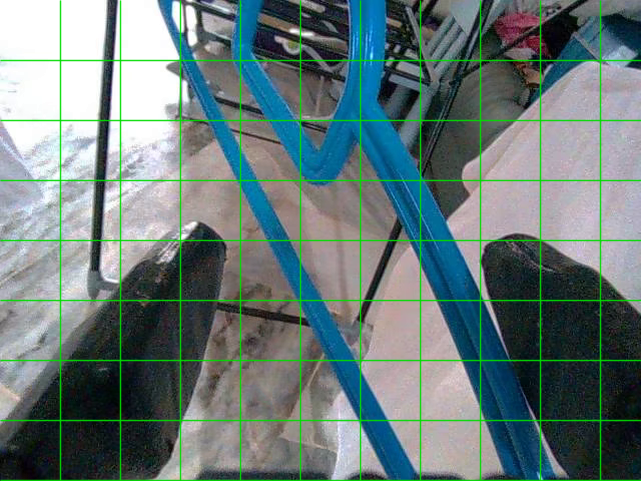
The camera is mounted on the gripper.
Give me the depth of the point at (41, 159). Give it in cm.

97.9 centimeters

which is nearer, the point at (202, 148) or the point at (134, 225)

the point at (134, 225)

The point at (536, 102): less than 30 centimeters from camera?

no

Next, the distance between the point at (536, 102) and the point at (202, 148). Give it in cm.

96.7 centimeters

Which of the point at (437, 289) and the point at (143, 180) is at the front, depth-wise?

the point at (437, 289)

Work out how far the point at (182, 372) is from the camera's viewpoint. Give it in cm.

7.6 centimeters

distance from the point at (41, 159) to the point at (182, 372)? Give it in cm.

113.1 centimeters

